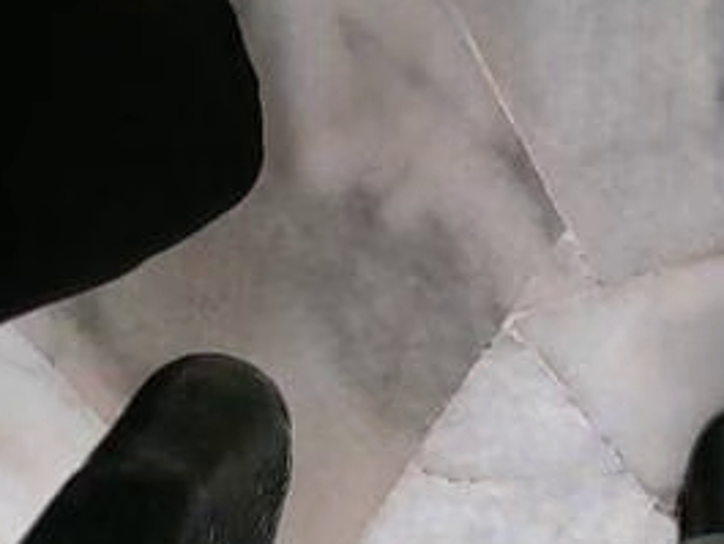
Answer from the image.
Between the spot at pixel (x=678, y=184) and the spot at pixel (x=252, y=493), the one more in the foreground is the spot at pixel (x=252, y=493).
Between the spot at pixel (x=170, y=528) and the marble floor at (x=594, y=17), the one more in the foreground is the spot at pixel (x=170, y=528).
Looking through the camera, the spot at pixel (x=476, y=42) is about 646 millimetres away.
The spot at pixel (x=547, y=195) sits 631 millimetres from the camera.
The z-distance from the camera to the spot at pixel (x=714, y=375) is 601 millimetres.
The depth of the spot at pixel (x=375, y=477) is 661 millimetres.
